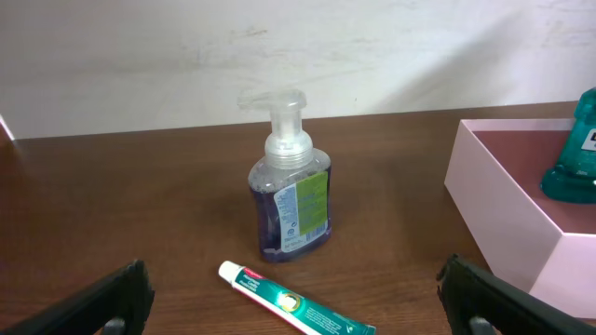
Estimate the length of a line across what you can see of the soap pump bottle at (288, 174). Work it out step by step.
Actual size ≈ 7.2 cm
Edges: (248, 181), (329, 169)
Apparent size = sqrt((329 - 248)^2 + (181 - 169)^2) = 82 px
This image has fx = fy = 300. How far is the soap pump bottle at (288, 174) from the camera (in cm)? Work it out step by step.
Depth = focal length * actual size / apparent size = 300 * 7.2 / 82 = 26.3 cm
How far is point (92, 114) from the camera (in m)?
0.588
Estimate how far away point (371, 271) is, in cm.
29.3
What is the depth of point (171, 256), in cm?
32.2
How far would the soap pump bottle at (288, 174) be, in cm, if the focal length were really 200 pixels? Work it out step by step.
Depth = focal length * actual size / apparent size = 200 * 7.2 / 82 = 17.6 cm
